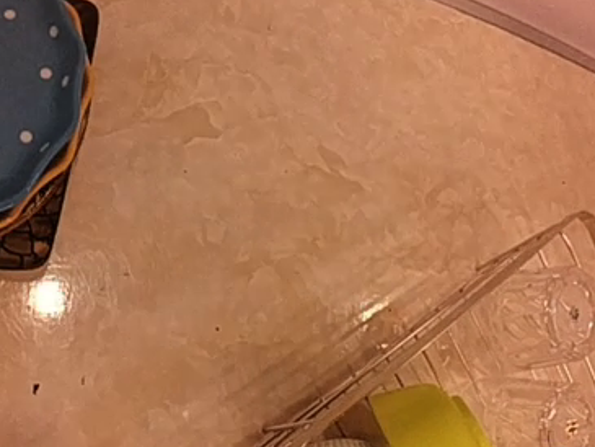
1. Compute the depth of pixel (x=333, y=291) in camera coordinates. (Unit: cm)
41.9
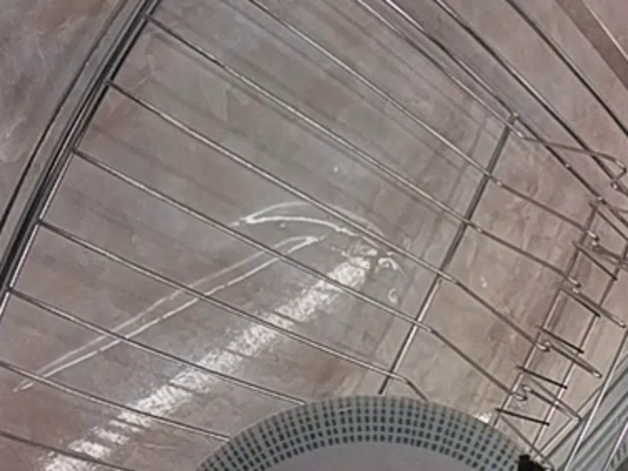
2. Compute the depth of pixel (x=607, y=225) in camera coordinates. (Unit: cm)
42.4
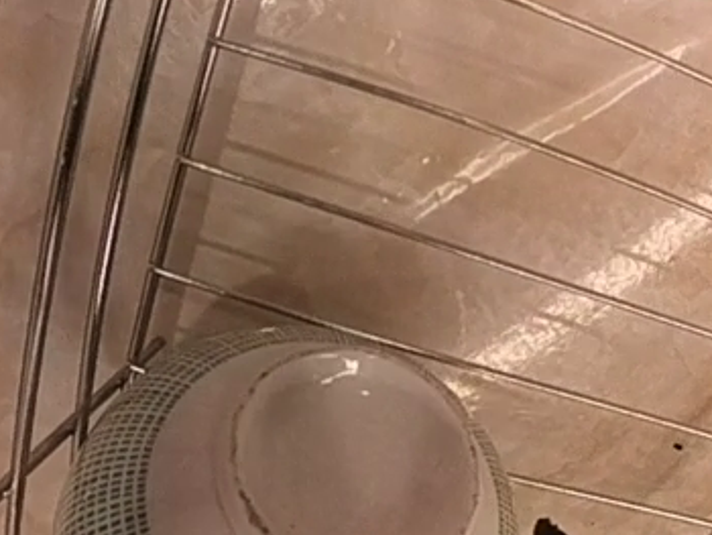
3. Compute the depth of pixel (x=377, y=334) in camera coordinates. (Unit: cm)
21.3
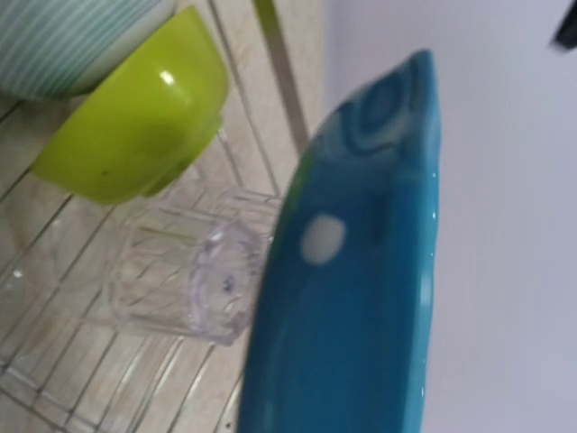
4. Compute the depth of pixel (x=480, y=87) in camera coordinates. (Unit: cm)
55.3
